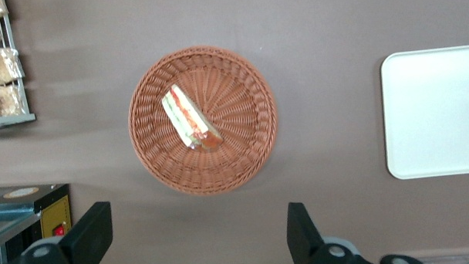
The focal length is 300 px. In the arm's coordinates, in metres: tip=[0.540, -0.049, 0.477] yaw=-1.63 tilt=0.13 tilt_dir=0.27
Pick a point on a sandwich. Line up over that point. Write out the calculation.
Sandwich: at (191, 119)
Spot straight below the gripper: (226, 126)
Gap right in the image ≈ -0.060 m
Gap up in the image ≈ 0.021 m
Image right, in the arm's axes = (cos(yaw), sin(yaw)) = (cos(-1.63), sin(-1.63)) = (-0.059, -0.998)
Image up, in the arm's axes = (-sin(yaw), cos(yaw)) = (0.998, -0.059)
Move = gap right × image right + gap up × image up = -0.060 × (-0.059, -0.998) + 0.021 × (0.998, -0.059) = (0.024, 0.059) m
Goal = tip + move = (0.540, -0.049) + (0.024, 0.059) = (0.564, 0.010) m
Distance to move = √(0.024² + 0.059²) = 0.064 m
Lined up already (within 0.02 m)? 0.064 ≥ 0.02, so no
